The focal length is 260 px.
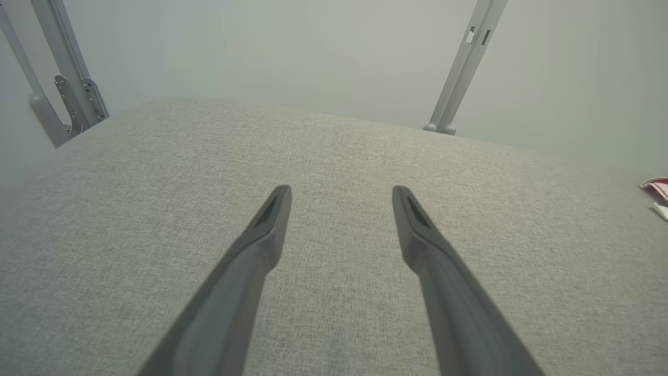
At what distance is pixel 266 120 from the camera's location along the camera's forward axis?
0.339 m

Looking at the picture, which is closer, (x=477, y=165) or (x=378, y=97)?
(x=477, y=165)

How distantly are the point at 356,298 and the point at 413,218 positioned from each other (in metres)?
0.107

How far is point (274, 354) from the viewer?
143 mm

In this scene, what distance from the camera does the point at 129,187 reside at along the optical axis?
22.1 centimetres

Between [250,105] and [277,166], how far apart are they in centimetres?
15.3

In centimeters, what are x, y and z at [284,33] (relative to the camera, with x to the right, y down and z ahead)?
(-11.1, -32.2, 55.4)

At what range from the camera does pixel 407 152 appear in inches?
12.67

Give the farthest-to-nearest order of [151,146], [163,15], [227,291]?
[163,15] > [151,146] > [227,291]

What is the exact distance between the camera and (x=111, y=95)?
2.184ft

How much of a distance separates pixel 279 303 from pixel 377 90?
0.571 meters

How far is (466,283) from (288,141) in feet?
0.872

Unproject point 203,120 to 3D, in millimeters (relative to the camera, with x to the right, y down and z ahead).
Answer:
(-169, -77, 325)

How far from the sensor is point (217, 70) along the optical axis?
615mm

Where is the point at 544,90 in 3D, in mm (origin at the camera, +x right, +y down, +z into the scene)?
(522, -223, 616)

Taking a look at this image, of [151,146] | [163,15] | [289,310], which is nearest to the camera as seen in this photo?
[289,310]

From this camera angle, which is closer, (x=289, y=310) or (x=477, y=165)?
(x=289, y=310)

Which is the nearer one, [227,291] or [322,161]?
[227,291]

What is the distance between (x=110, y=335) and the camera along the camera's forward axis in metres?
0.138

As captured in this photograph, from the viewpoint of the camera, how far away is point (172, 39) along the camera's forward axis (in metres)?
0.575

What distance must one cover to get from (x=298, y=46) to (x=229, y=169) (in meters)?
0.429

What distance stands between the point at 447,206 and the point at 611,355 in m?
0.155

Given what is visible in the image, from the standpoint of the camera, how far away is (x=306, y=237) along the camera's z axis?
0.667 ft
